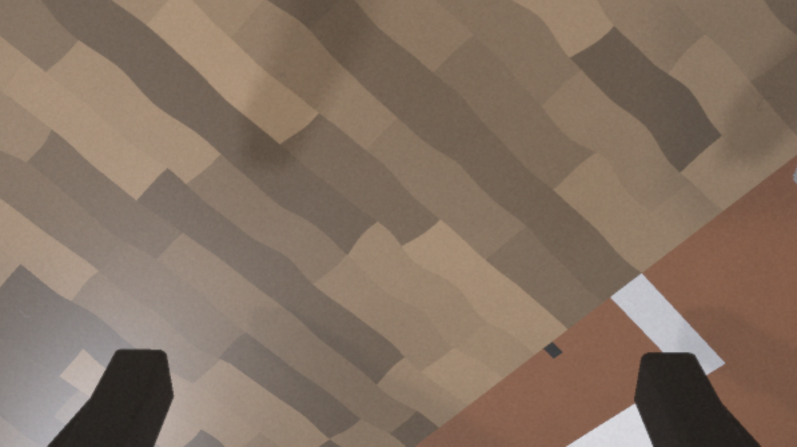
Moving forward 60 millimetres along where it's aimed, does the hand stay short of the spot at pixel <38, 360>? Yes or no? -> No.
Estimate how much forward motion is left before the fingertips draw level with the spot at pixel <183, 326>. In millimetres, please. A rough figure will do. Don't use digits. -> Twenty-five millimetres.
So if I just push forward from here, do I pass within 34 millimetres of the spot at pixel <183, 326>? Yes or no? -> No.
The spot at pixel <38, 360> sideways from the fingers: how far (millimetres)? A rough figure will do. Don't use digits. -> Seventy-three millimetres left.
